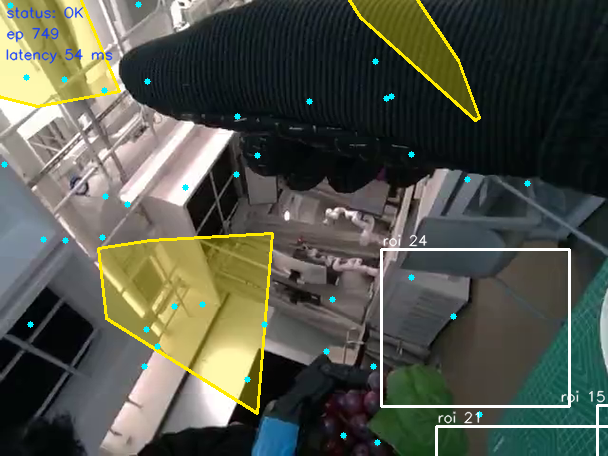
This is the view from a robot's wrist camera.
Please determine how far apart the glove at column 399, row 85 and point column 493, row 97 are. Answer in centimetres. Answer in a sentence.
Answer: The estimated distance from point column 493, row 97 to the glove at column 399, row 85 is 1.6 cm.
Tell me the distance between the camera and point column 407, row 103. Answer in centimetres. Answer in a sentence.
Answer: The estimated depth of point column 407, row 103 from the camera is 7.1 cm.
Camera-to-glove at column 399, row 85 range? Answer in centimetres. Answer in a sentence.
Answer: Measured from the camera, the glove at column 399, row 85 is 7.1 cm away.
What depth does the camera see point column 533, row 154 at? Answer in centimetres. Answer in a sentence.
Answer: Relative to the camera, point column 533, row 154 sits at a depth of 6.8 cm.
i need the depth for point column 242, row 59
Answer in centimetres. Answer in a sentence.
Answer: Point column 242, row 59 has a depth from the camera of 8.1 cm.
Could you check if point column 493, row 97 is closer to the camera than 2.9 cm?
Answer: No.
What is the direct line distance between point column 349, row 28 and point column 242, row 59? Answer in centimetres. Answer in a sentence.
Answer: The distance from point column 349, row 28 to point column 242, row 59 is 2.3 cm.
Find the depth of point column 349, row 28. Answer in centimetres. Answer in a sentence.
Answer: From where the picture was taken, point column 349, row 28 is about 7.3 cm away.
